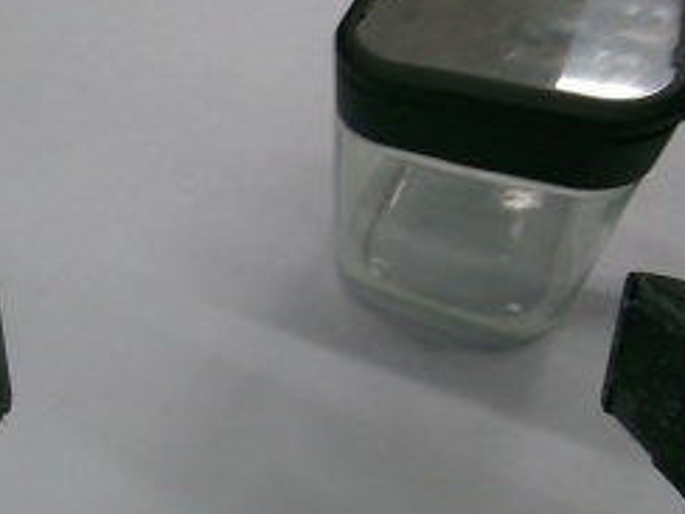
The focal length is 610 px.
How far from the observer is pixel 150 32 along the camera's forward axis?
0.293 meters

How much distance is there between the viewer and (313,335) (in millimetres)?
190

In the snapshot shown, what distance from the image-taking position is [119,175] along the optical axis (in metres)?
0.231

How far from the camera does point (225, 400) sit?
0.175m

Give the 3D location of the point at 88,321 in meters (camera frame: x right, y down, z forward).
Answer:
(-0.083, 0.021, 0.190)

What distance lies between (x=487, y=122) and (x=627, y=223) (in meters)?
0.109

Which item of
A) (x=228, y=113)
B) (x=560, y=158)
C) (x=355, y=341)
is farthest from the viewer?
(x=228, y=113)

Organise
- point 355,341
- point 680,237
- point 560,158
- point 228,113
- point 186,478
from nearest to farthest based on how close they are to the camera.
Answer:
point 560,158, point 186,478, point 355,341, point 680,237, point 228,113

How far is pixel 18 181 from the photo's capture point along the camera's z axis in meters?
0.229

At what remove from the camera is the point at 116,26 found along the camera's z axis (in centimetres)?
29.7

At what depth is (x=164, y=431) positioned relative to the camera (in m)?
0.169

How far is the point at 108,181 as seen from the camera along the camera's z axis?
229 mm

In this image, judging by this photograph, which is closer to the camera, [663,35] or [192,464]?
[663,35]

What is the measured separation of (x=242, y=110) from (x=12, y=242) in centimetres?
10.7

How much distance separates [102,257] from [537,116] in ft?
0.487

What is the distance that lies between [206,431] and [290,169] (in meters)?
0.106

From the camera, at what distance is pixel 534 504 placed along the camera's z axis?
16.2 cm

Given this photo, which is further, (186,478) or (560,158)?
(186,478)

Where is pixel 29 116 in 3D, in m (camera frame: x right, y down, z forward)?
(-0.139, -0.063, 0.254)

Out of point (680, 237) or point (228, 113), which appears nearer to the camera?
point (680, 237)

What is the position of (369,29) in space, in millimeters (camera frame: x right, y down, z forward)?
(6, -51, 139)

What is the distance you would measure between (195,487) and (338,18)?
0.753ft
